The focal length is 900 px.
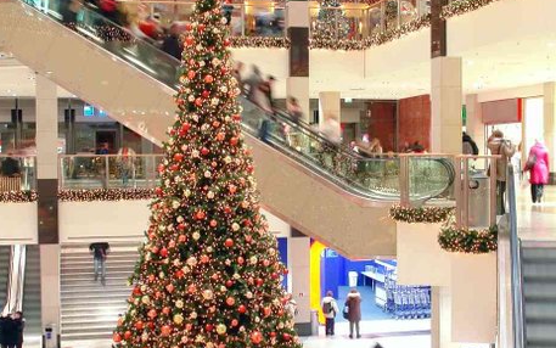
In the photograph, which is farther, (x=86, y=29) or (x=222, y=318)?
(x=86, y=29)

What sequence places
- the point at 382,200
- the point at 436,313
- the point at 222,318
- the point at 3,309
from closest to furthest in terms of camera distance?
the point at 222,318, the point at 382,200, the point at 436,313, the point at 3,309

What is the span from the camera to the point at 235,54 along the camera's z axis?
2175 centimetres

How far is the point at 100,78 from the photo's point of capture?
52.6ft

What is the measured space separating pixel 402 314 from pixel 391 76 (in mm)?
7722

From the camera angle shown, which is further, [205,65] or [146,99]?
[146,99]

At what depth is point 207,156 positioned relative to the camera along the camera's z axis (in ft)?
33.4

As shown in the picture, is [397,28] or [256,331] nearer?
[256,331]

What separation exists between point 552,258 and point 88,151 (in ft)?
90.5

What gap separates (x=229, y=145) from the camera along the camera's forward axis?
10.3 metres

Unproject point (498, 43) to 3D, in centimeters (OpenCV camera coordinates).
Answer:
(369, -219, 1510)

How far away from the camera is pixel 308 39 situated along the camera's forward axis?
869 inches

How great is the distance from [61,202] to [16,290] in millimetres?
5967

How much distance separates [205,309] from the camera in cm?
992

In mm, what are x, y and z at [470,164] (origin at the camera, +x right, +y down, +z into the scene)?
(2643, -125, 12368)

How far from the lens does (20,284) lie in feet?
84.8

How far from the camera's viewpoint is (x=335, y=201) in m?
15.0

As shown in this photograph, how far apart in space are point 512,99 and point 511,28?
12909 mm

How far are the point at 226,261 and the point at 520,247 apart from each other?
3218 mm

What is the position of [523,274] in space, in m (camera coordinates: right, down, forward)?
(2.61, 1.06, 9.51)

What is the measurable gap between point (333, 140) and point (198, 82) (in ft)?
17.9

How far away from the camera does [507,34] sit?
14417 mm

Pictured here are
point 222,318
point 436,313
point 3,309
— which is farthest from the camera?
point 3,309
